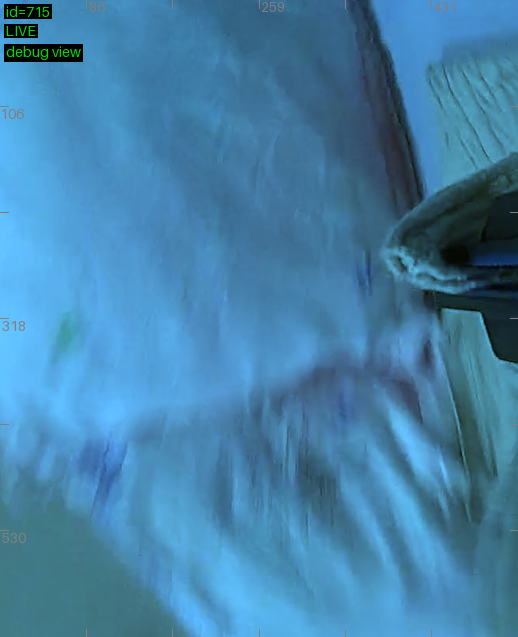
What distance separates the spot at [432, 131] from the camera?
In camera coordinates, the spot at [432, 131] has a depth of 12.1 in.
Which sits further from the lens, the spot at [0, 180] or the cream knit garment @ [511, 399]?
Checking the cream knit garment @ [511, 399] against the spot at [0, 180], the farther from the camera turns out to be the cream knit garment @ [511, 399].
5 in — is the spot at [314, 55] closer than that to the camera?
no
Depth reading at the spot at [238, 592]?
The spot at [238, 592] lies at roughly 16.3 in from the camera.
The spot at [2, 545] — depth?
Relative to the camera, the spot at [2, 545] sits at a depth of 18.3 in.
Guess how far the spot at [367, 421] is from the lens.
Along the camera's viewing axis, the spot at [367, 421] is 15.5 in out.
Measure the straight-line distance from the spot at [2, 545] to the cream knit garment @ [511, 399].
The straight-line distance between the spot at [2, 545] and the cream knit garment @ [511, 399] is 19.9 in.
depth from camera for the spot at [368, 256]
The depth of the spot at [368, 256] is 12.8 in.
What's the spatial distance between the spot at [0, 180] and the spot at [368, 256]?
The vector from the spot at [0, 180] to the spot at [368, 256] has a length of 9.1 in.
